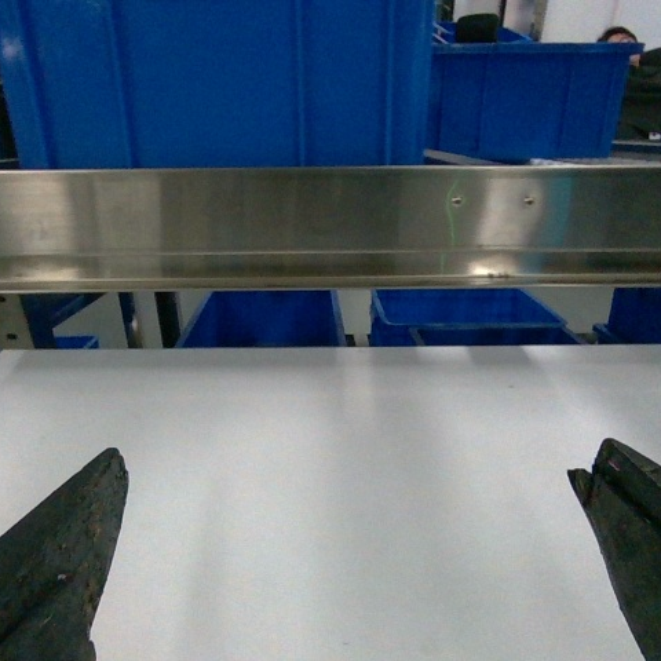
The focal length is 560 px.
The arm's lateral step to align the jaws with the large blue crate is 0.081 m left.
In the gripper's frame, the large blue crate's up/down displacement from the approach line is 0.027 m up.
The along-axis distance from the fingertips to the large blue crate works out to 0.380 m.
